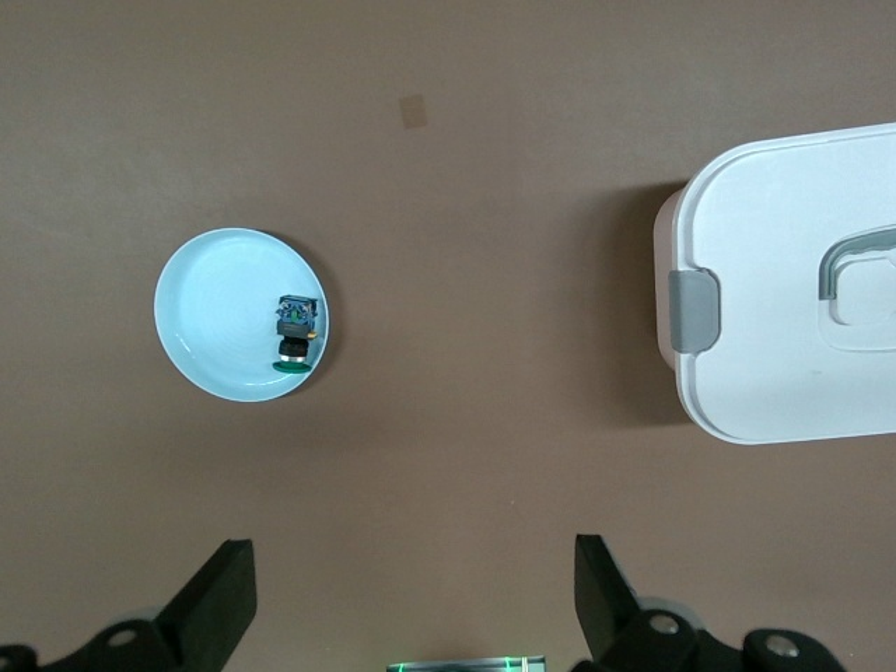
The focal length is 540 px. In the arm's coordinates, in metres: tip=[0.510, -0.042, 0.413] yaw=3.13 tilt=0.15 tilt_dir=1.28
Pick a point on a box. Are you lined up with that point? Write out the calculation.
Box: at (784, 280)
Where the gripper would land: (458, 309)
Offset right in the image ≈ 0.251 m
Offset up in the image ≈ 0.045 m
Image right, in the arm's axes = (cos(yaw), sin(yaw)) = (cos(3.13), sin(3.13)) = (-1.000, 0.012)
Image up, in the arm's axes = (-sin(yaw), cos(yaw)) = (-0.012, -1.000)
Move = offset right × image right + offset up × image up = 0.251 × (-1.000, 0.012) + 0.045 × (-0.012, -1.000) = (-0.252, -0.042) m
New position = tip + move = (0.510, -0.042) + (-0.252, -0.042) = (0.258, -0.084) m
Distance to move = √((-0.252)² + (-0.042)²) = 0.255 m
Lined up (within 0.02 m)? 0.255 ≥ 0.02, so no
